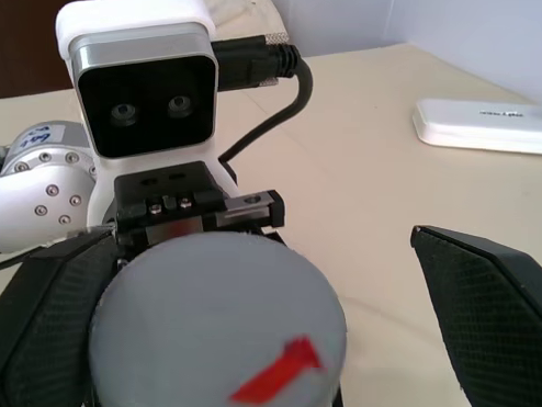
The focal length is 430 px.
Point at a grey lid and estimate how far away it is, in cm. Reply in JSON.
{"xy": [204, 311], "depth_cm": 7.9}
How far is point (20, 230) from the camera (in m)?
0.211
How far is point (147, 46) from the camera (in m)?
0.122
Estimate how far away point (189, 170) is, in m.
0.155
